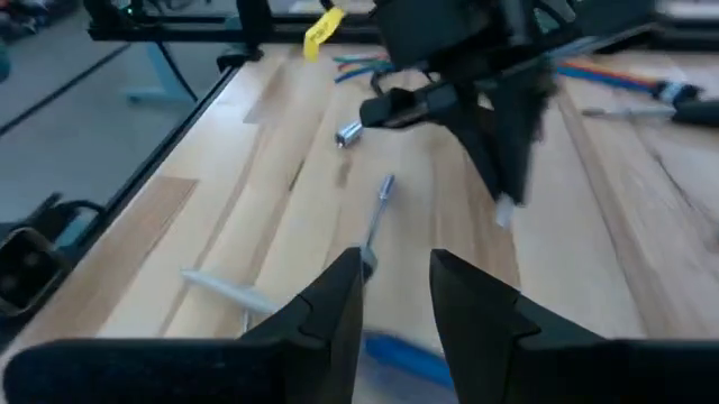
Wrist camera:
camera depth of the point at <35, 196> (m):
1.6
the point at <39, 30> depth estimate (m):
2.9
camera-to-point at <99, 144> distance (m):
1.8
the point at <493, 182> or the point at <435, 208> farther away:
point at <435, 208>
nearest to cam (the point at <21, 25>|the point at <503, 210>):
point at <503, 210>
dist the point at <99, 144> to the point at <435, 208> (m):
2.1
